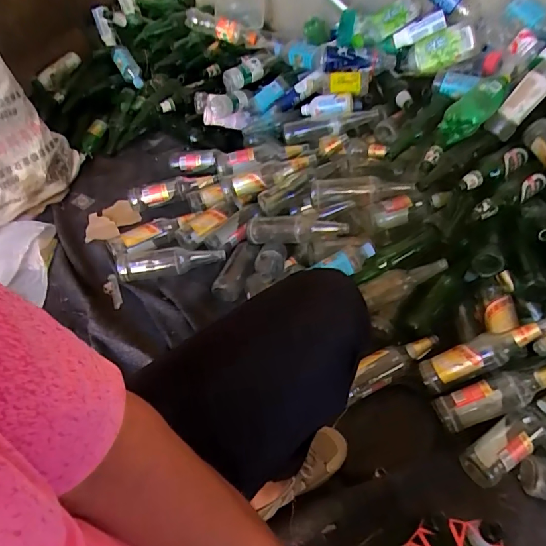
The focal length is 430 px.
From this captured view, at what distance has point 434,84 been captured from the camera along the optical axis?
1.10 m

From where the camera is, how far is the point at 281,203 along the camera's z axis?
44.02 inches

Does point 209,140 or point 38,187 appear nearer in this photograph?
point 38,187

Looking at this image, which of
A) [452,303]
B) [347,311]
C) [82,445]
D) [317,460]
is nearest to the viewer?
[82,445]

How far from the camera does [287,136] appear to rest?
1.19 m

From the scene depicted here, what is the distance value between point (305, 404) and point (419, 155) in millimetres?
897

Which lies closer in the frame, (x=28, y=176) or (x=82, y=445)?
(x=82, y=445)

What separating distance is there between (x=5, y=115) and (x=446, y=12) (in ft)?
3.86

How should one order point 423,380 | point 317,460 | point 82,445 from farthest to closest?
point 423,380 > point 317,460 > point 82,445

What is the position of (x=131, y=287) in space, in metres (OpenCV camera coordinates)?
(-0.341, 0.034, 1.027)

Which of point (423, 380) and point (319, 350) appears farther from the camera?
point (423, 380)

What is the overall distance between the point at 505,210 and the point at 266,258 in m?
0.53

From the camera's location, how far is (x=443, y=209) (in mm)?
1028

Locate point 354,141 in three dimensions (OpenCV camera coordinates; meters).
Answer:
(0.221, -0.355, 1.148)

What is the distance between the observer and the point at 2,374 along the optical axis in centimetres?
21.7

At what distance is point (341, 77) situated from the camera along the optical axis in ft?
3.88

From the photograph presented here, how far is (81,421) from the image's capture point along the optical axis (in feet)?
0.86

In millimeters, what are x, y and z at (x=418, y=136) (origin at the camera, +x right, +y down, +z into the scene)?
(359, -337, 1052)

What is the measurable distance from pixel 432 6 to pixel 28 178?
3.955ft

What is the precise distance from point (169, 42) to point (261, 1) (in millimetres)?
350

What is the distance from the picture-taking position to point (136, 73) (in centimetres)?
149.4

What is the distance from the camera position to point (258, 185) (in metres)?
1.11

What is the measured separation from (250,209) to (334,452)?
0.64 metres
